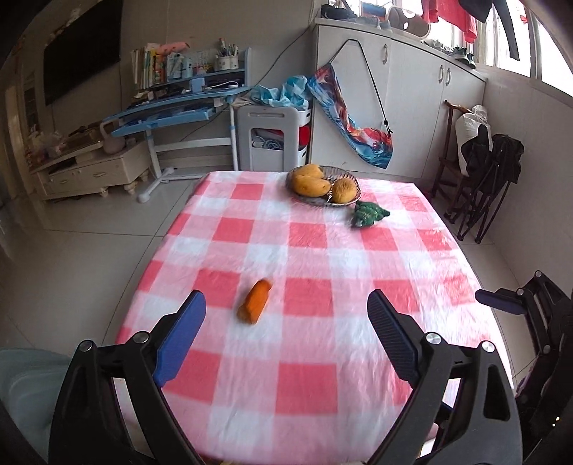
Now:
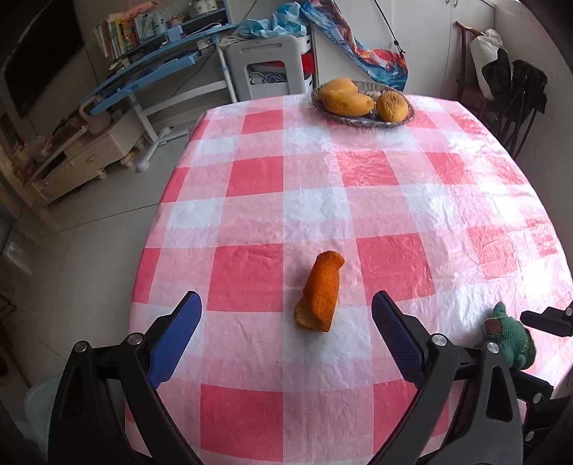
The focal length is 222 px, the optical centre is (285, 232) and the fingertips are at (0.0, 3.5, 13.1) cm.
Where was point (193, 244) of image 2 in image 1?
[185, 263]
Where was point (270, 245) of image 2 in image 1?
[233, 272]
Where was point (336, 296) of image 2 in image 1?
[264, 305]
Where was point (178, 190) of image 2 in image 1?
[181, 228]
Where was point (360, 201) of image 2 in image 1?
[296, 256]
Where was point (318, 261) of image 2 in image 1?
[256, 284]
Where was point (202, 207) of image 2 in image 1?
[195, 243]
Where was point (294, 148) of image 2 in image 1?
[264, 215]
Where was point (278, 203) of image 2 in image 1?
[244, 249]
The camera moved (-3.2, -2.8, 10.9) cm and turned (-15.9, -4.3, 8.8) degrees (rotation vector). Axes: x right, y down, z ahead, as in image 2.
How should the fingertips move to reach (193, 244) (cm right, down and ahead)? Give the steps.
Match in image 1: (185, 263)
Lens distortion: too large to triangulate
Estimated depth ≈ 18.3 cm
Right of the camera ≈ -8.1 cm
Down from the camera ≈ 1.0 cm
Offset = (right, down, depth) - fingertips = (-8.1, 1.0, 18.3) - (0.0, 3.5, 13.1) = (-8.1, -2.5, 5.2) cm
Would the fingertips close on that exact spot? no
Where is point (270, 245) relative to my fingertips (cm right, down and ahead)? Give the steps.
Match in image 1: (233, 272)
Lens distortion: too large to triangulate
Estimated depth ≈ 17.4 cm
Right of the camera = (x - centre x) × depth / focal length = (270 - 285) × 17.4 / 222 = -1.2 cm
Down from the camera = (y - centre y) × depth / focal length = (245 - 232) × 17.4 / 222 = 1.0 cm
Offset = (right, down, depth) - fingertips = (-1.2, 1.0, 17.4) - (0.0, 3.5, 13.1) = (-1.2, -2.5, 4.3) cm
Would the fingertips close on that exact spot? no
